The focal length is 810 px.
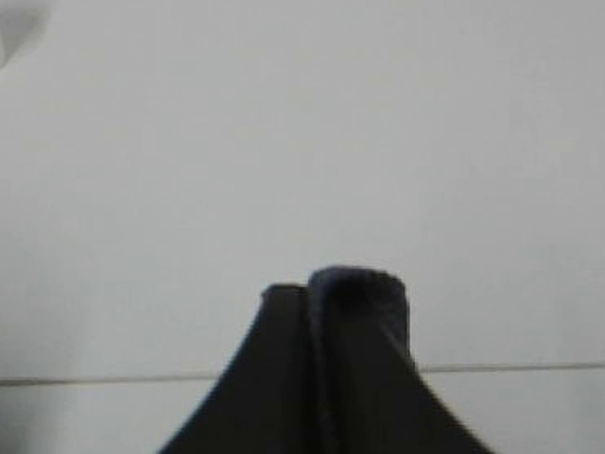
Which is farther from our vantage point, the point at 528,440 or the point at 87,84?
the point at 87,84

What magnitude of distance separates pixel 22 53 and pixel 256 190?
31.1cm

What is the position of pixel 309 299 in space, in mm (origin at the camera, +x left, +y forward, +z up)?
(-1, 113, -10)

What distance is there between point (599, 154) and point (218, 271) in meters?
0.312

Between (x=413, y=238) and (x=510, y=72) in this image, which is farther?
(x=510, y=72)

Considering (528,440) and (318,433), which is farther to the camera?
(528,440)

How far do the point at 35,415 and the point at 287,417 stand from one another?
0.486 metres

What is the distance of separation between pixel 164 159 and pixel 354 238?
0.589ft

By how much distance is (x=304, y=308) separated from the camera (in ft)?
0.358

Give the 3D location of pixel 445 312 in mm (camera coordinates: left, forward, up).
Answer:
(-96, 557, -57)

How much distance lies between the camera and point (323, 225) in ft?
2.012

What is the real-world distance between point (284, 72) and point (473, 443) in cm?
67.6

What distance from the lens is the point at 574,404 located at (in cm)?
50.8

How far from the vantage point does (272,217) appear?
2.044 ft

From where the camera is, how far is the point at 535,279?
0.568 m

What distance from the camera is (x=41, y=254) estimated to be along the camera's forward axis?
61.6 centimetres

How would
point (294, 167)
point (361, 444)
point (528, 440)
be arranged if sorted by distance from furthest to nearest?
1. point (294, 167)
2. point (528, 440)
3. point (361, 444)

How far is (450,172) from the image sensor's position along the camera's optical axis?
63.8cm

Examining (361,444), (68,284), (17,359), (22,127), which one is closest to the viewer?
(361,444)

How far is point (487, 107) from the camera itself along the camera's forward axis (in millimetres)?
686

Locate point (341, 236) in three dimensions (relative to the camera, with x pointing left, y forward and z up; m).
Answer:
(-0.029, 0.605, -0.007)

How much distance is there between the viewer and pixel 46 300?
58.7 centimetres

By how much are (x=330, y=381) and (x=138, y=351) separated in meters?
0.473
